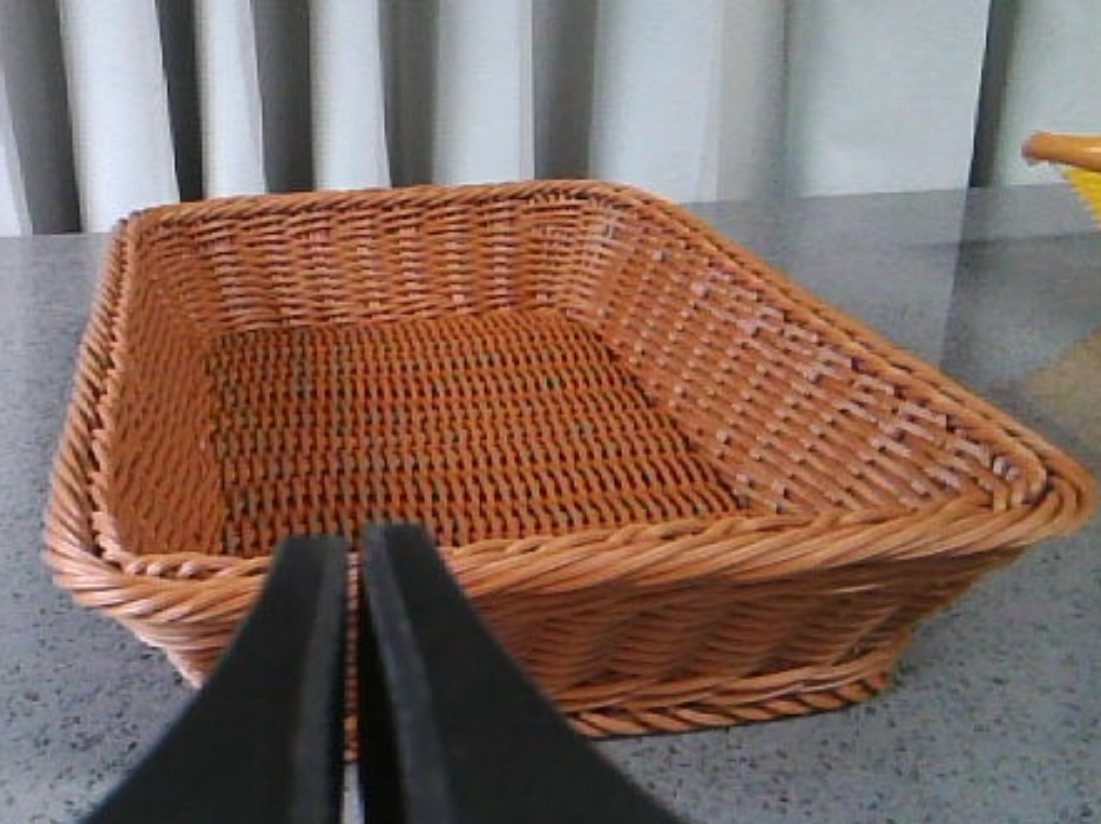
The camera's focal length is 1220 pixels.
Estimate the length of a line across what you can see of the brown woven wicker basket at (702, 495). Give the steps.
Real size ≈ 25.1 cm
Opposite edges: (75, 387), (1079, 523)
Apparent size = √((1079 - 75)² + (523 - 387)²) = 1013 px
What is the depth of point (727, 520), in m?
0.262
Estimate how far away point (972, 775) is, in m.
0.287
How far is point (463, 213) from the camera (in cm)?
56.4
